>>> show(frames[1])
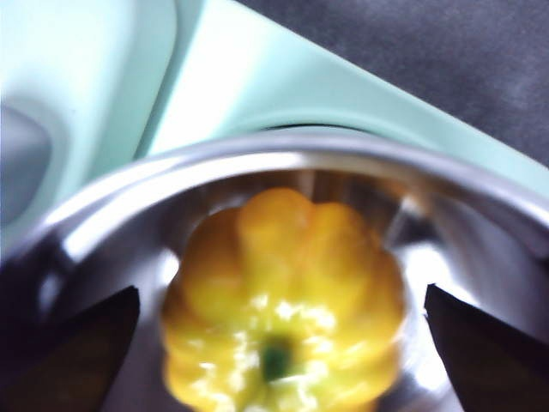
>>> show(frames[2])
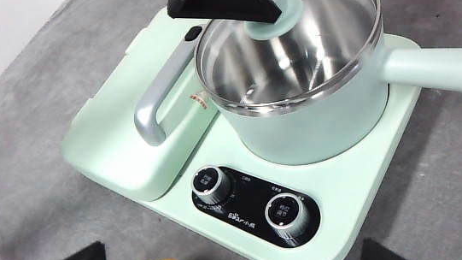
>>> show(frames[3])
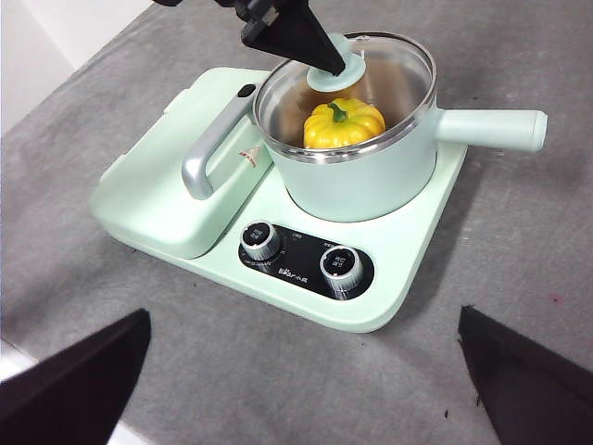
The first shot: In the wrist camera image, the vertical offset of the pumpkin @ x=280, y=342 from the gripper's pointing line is 0.5 cm down.
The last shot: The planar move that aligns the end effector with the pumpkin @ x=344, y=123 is 3.6 cm right and 1.9 cm up.
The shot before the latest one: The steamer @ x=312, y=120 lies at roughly 29.8 cm from the camera.
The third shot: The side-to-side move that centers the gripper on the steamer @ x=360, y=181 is 4.6 cm right.
